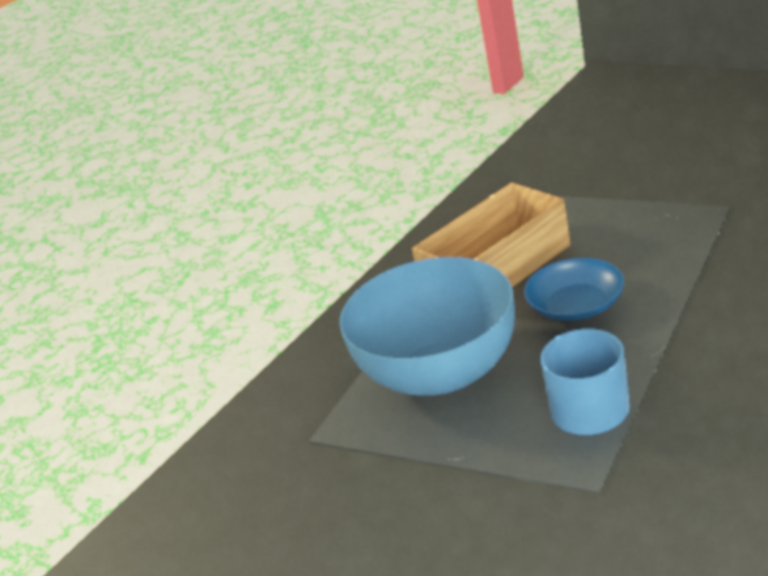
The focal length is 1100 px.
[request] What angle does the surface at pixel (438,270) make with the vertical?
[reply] about 4°
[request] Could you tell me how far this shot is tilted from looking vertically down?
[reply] about 58°
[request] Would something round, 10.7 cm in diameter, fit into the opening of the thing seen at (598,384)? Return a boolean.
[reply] false
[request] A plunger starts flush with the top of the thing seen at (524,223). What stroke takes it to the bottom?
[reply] about 5.2 cm
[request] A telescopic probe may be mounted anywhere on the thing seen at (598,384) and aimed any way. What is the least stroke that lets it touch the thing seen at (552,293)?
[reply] about 7.3 cm
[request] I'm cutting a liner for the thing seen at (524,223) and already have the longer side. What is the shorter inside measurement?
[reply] about 6.9 cm
